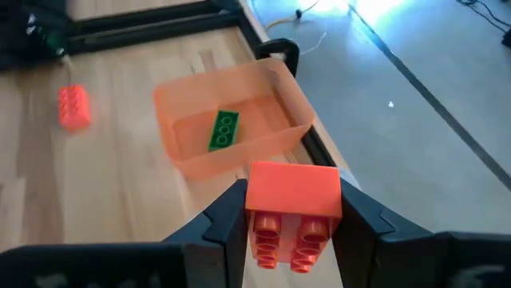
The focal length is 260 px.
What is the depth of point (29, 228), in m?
0.294
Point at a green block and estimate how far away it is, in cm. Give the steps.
Position in the image: (225, 130)
Endpoints: (211, 128), (236, 134)
Apparent size = √((236 − 211)² + (134 − 128)²) = 26 px
Actual size ≈ 3.5 cm
Depth = focal length × actual size ÷ apparent size = 260 × 3.5 ÷ 26 = 35.0 cm
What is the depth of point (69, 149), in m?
0.349
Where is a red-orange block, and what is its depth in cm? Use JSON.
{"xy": [291, 210], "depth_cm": 8.3}
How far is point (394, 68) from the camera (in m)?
1.774
